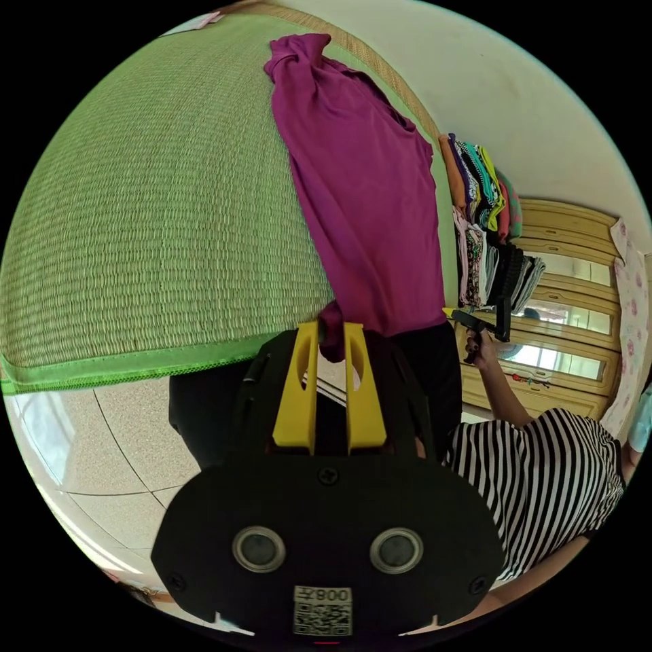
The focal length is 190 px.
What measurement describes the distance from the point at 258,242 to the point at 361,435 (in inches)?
6.98

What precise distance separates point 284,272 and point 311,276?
3.6 centimetres

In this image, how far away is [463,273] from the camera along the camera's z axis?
779 mm

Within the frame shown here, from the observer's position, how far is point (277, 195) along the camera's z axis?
169 mm

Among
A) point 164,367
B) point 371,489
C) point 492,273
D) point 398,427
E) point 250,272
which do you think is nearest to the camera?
point 371,489

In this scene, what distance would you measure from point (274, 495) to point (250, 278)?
0.539 ft

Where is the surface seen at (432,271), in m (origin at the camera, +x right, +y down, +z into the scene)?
(0.296, -0.171, 0.483)

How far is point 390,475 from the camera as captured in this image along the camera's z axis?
0.046 metres

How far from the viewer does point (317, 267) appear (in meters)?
0.218

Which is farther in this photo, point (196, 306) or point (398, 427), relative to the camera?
point (196, 306)

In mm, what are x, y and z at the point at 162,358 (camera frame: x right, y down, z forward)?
(-130, 21, 115)

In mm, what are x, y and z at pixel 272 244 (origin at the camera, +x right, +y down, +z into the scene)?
(-56, -87, 175)

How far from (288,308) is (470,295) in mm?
955

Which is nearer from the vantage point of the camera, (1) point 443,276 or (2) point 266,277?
(2) point 266,277

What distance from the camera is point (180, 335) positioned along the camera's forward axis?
0.124 metres

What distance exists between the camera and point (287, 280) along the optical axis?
192 millimetres

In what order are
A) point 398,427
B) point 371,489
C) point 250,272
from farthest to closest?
point 250,272 > point 398,427 > point 371,489

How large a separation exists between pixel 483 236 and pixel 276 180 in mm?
1029

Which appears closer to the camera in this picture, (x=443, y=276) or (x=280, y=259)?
(x=280, y=259)

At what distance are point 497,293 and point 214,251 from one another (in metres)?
1.529

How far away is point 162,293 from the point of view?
0.367 feet

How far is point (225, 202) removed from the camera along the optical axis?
13.4 cm

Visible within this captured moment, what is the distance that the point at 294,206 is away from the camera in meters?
0.185
